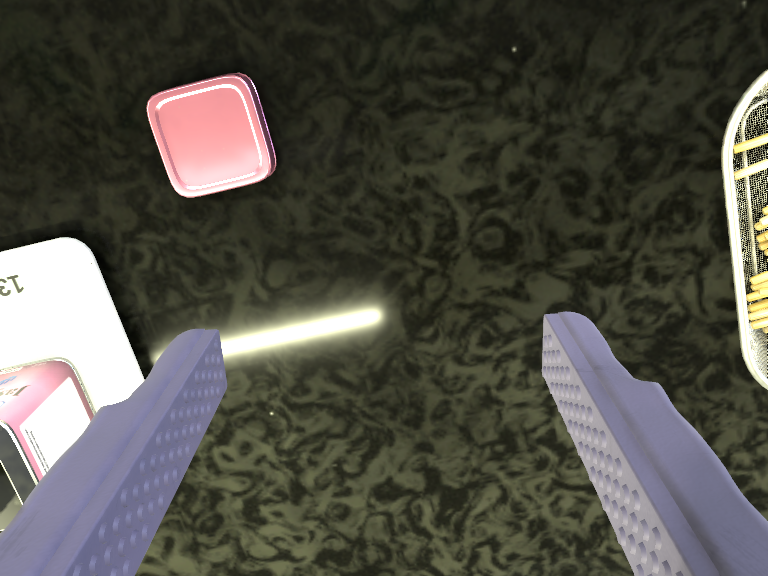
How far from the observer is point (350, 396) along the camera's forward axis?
55.2 centimetres

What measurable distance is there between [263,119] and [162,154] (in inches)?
2.99

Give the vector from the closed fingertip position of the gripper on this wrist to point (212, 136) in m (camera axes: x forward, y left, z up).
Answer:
(0.295, 0.120, 0.123)

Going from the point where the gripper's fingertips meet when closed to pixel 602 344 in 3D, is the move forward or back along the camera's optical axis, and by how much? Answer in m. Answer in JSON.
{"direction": "back", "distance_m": 0.023}

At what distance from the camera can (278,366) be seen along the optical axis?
54.3cm

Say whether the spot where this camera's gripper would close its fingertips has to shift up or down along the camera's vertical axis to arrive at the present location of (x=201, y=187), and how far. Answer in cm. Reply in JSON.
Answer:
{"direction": "up", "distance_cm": 8.9}

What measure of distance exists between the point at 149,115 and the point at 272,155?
8.8 cm

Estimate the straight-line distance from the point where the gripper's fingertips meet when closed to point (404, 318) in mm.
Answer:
360

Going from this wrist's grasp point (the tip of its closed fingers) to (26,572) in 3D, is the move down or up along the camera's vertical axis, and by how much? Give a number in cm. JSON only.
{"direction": "down", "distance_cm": 2.2}

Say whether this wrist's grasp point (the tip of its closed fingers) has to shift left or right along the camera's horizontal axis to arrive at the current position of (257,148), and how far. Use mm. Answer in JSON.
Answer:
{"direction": "left", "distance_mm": 89}

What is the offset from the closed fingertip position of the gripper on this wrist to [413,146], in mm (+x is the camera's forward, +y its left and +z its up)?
(312, -22, 119)

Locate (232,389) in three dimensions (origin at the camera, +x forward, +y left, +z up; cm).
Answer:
(55.2, 12.7, -8.5)

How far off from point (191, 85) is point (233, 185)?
0.07 m

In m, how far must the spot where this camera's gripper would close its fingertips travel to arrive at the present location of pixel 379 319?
0.36

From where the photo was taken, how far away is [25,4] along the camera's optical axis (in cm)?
45.1

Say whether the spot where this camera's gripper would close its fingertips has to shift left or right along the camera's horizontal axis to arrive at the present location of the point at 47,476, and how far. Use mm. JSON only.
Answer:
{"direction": "left", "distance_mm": 55}

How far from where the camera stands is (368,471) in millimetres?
577

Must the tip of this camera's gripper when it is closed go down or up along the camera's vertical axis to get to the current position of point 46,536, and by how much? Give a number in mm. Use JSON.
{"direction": "down", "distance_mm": 19}

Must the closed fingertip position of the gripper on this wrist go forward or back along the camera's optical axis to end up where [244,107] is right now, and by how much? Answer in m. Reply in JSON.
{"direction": "forward", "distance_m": 0.288}

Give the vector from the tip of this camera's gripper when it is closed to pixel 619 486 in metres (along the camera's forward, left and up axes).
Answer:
(-0.058, -0.040, -0.017)
